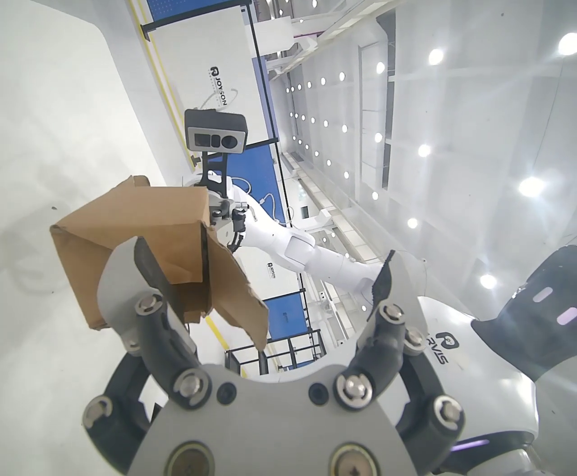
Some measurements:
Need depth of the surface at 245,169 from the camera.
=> 2.92 m
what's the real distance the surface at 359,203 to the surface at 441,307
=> 5.99 m
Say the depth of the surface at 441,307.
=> 0.43 m
